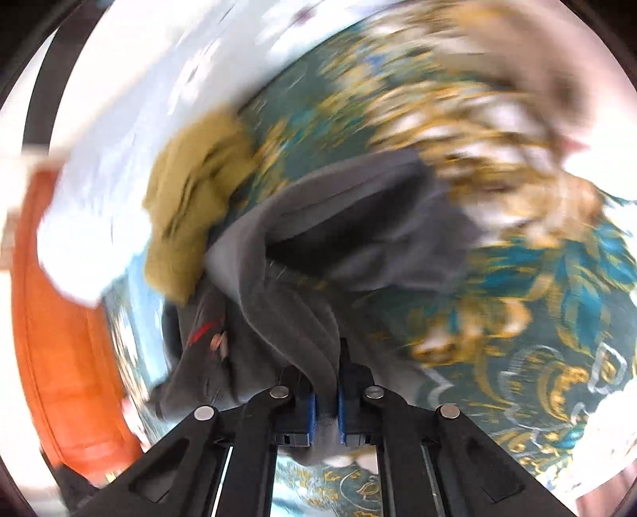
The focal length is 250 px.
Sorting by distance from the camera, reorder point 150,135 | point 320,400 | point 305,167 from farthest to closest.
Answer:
point 150,135 → point 305,167 → point 320,400

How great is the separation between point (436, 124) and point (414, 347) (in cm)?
21.3

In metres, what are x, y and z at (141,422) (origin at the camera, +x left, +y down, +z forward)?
(0.824, 0.666, 0.748)

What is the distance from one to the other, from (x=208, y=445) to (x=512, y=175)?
0.262 meters

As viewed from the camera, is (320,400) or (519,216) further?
(519,216)

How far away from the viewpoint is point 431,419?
6.7 cm

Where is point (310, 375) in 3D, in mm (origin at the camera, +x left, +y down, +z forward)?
(4, 39, 92)

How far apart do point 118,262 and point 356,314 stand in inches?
29.78

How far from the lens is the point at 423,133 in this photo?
19.0cm

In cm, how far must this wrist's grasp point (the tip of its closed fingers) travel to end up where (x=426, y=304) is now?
11.4

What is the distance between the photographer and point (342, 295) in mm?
229

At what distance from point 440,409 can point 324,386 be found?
4.6 centimetres

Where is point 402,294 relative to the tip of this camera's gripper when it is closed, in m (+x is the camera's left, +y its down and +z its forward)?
(-0.071, -0.021, 0.079)

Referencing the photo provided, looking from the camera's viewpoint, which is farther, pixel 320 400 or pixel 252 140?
pixel 252 140

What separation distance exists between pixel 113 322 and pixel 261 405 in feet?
4.072

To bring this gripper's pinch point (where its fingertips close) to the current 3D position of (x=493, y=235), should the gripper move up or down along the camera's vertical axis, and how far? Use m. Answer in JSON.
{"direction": "up", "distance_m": 0.072}

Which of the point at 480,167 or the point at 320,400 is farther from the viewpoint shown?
the point at 480,167

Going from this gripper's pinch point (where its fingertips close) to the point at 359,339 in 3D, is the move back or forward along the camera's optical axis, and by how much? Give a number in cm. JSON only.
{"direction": "forward", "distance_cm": 8.7}

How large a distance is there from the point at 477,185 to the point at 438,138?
0.192 ft

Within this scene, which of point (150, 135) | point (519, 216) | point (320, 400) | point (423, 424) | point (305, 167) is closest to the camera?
point (423, 424)

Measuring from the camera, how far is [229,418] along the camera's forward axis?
7.1 centimetres

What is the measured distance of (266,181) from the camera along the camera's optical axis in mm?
290

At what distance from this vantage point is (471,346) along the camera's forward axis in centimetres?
17.5

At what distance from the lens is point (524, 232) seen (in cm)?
14.8

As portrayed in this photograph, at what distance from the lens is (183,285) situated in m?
0.310

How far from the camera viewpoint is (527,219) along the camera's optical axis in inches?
5.75

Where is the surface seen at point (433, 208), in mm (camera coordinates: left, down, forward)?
(-91, -55, 177)
